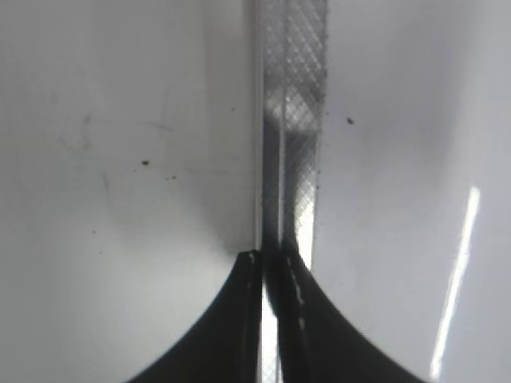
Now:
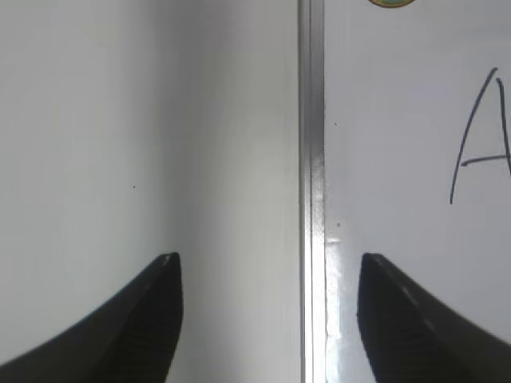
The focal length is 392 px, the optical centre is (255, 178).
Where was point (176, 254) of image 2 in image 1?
on the gripper
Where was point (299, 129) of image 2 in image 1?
[264, 145]
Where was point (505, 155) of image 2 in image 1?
out of view
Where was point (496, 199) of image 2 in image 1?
out of view
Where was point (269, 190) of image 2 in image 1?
[191, 287]
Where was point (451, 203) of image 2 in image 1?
out of view
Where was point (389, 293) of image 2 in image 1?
on the gripper
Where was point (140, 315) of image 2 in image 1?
on the gripper
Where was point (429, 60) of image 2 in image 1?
out of view
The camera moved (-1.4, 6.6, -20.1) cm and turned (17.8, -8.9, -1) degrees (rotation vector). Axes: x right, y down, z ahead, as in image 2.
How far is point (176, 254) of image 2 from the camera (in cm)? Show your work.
Match in image 1: it moves with the camera, so can't triangulate
Depth by eye ≈ 31.9 cm
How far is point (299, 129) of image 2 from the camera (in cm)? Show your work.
Match in image 1: (264, 145)
Lens distortion: small
Corrected for the turn = (264, 145) rotated by (-17.8, 8.9, 1) degrees = (327, 270)
Disparity in y = 270 − 129 = 141 px
Pixels from centre = 270 − 178 = 92 px
Depth = (focal length × move down − pixels from centre × move ahead) / disparity = (392 × 6.6 − 92 × (-20.1)) / 141 = (2587.2 − (-1849.2)) / 141 = 4436.4 / 141 = 31.5 cm
